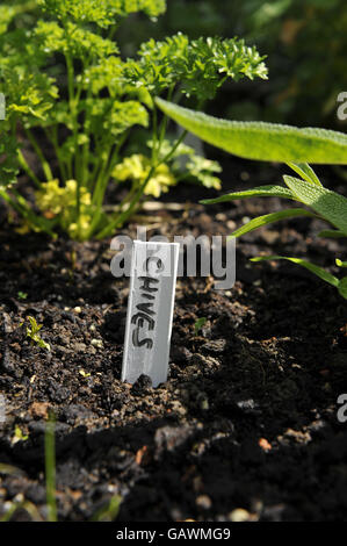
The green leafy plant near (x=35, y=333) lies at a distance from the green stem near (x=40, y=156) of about 144 millimeters.
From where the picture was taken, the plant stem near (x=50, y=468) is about 334 millimeters away.
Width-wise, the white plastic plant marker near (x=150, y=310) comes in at 21 millimeters.
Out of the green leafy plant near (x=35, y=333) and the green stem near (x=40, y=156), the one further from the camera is the green stem.
